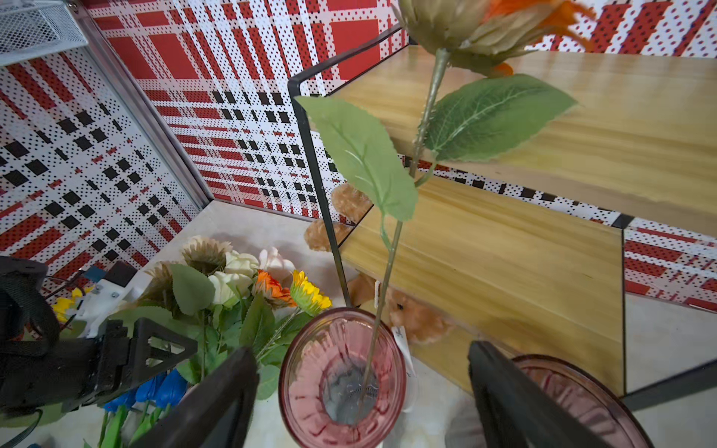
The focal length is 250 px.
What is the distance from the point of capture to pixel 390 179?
6.03 inches

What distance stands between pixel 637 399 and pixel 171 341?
0.460 meters

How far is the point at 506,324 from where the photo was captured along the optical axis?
9.64 inches

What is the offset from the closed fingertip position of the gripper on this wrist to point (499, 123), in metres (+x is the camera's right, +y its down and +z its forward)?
(0.068, -0.096, 0.030)

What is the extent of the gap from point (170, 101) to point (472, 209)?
2.150 ft

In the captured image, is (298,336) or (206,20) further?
(206,20)

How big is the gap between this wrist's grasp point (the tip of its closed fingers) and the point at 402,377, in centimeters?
11.6

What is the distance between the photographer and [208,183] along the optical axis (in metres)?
0.732

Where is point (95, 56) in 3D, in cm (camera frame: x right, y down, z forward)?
(-51.3, -29.4, 48.3)

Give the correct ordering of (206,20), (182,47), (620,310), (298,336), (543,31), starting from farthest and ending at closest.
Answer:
(182,47) > (206,20) > (620,310) > (298,336) > (543,31)

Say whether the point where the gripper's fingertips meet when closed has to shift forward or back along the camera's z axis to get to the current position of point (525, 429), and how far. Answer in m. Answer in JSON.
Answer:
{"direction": "back", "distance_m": 0.026}

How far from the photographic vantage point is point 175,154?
644 mm

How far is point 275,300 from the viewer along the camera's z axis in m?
0.428

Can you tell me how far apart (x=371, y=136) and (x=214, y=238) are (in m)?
0.610

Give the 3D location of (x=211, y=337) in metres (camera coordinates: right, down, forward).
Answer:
(-0.246, 0.179, 0.412)

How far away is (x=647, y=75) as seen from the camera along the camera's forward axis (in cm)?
18.8

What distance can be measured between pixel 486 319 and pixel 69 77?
78.7 cm

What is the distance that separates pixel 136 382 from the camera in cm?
26.9

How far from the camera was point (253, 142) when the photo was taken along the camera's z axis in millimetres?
566

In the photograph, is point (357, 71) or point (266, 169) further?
point (266, 169)

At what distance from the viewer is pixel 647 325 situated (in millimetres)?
394

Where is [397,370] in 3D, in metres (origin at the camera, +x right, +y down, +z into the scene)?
(0.028, 0.108, 0.194)

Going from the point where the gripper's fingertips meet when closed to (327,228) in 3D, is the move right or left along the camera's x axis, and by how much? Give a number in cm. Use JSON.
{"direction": "left", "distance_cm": 3.9}

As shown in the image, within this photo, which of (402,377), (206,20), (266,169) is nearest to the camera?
(402,377)

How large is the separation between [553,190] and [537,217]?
0.794 ft

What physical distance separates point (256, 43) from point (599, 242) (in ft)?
1.780

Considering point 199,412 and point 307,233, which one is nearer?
point 199,412
